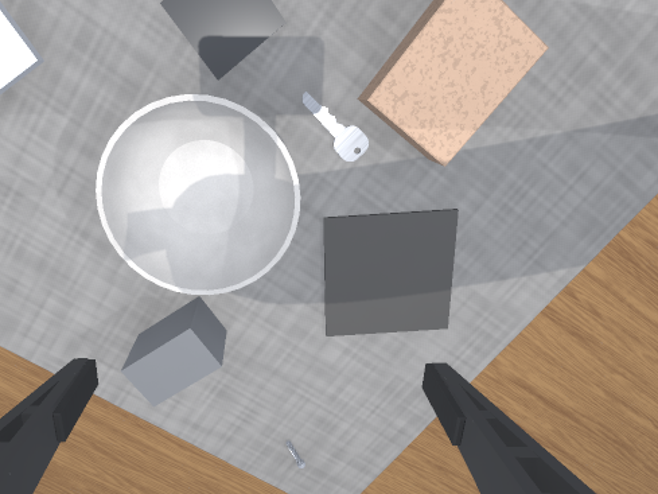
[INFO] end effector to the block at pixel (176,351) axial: 14.5 centimeters
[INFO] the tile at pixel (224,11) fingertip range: 21.6 centimeters
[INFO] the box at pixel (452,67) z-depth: 24.2 centimeters
